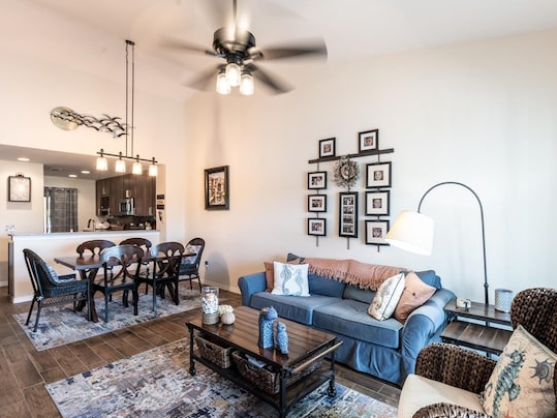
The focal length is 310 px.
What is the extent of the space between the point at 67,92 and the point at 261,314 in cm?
483

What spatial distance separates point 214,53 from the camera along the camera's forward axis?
2.26 m

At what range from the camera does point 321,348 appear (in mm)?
2242

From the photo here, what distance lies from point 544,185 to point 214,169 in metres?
4.53

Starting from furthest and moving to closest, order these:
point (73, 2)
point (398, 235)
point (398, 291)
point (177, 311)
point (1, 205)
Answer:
point (1, 205)
point (177, 311)
point (73, 2)
point (398, 291)
point (398, 235)

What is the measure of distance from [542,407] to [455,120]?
2635 millimetres

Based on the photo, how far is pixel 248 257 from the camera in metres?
4.98

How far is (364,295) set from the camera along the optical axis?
3273mm

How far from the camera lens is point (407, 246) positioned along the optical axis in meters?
2.28

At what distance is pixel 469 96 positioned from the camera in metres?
2.99

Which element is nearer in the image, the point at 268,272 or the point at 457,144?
the point at 457,144

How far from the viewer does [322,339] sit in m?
2.28

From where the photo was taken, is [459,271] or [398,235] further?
[459,271]

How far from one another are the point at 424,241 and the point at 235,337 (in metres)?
1.57

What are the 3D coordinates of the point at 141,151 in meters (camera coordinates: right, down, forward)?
(-2.45, -1.02, 5.67)

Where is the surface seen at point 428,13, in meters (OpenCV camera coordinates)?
(1.32, -1.71, 2.71)

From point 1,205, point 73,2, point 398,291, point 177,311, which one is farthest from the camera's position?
point 1,205

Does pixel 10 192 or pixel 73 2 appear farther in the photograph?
pixel 10 192

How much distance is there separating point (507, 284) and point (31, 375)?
165 inches

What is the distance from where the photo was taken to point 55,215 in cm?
824

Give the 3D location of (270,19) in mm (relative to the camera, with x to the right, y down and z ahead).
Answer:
(-64, -1545, 2563)

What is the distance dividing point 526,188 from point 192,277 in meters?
4.62

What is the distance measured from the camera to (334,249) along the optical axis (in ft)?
12.9
